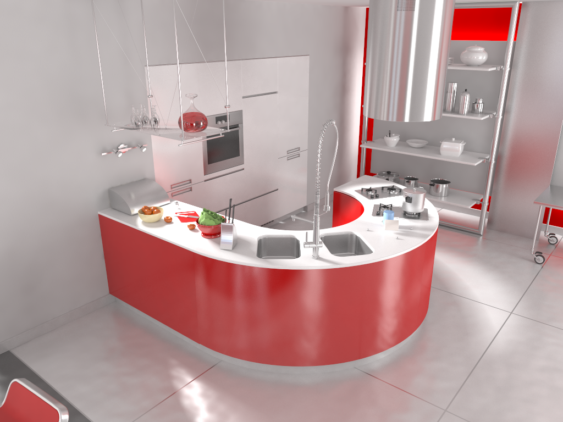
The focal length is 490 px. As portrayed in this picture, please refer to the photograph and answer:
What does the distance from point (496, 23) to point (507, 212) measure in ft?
7.31

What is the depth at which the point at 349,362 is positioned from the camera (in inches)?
140

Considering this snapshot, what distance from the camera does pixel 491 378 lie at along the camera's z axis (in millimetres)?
3462

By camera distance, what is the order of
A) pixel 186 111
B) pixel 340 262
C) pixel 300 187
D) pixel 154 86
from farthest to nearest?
pixel 300 187 > pixel 154 86 > pixel 186 111 > pixel 340 262

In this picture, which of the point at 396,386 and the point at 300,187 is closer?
the point at 396,386

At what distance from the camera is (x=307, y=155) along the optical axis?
635cm

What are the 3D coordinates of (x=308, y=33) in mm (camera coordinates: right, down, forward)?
(324, -2119, 5808)

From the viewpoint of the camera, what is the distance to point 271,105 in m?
5.58

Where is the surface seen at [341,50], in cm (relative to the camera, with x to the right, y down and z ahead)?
(79, -212, 642)

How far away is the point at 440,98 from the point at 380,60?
563 mm

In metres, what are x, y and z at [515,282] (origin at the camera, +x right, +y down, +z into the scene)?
(2.30, 0.70, 4.77)

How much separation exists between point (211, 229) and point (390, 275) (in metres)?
1.31

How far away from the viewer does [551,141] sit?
5.35 metres

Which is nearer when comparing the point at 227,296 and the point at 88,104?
the point at 227,296

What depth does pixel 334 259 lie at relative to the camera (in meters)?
3.27

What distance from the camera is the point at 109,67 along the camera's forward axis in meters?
3.92

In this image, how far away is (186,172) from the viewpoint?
480cm

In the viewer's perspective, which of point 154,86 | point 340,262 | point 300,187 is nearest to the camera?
point 340,262

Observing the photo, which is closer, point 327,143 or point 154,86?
point 154,86

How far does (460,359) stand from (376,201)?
1466mm

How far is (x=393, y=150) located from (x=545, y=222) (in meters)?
2.05

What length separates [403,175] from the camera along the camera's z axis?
21.9 ft

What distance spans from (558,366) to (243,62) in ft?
12.9
